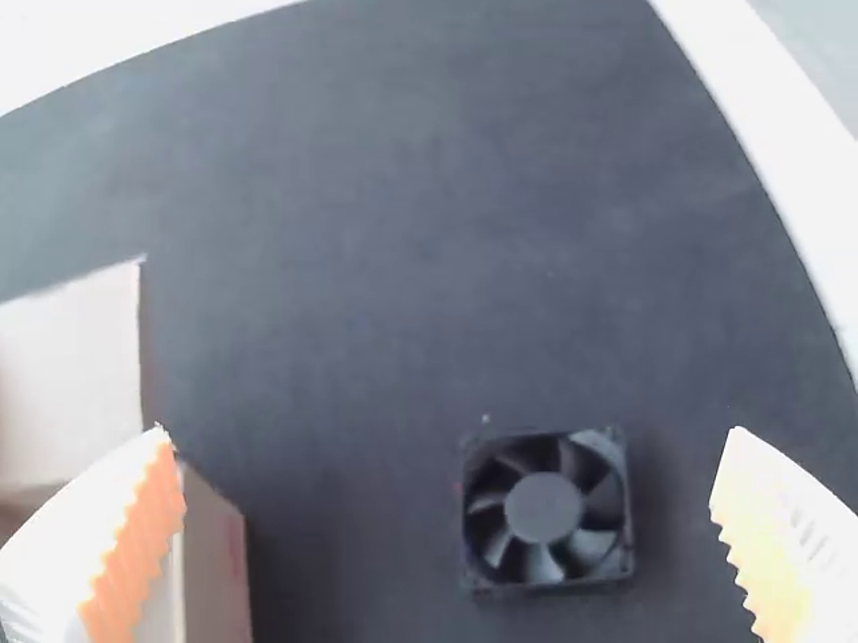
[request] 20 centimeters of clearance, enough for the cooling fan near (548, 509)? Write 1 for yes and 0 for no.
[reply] 1
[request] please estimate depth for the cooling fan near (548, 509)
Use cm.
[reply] Somewhere near 38.9 centimeters.
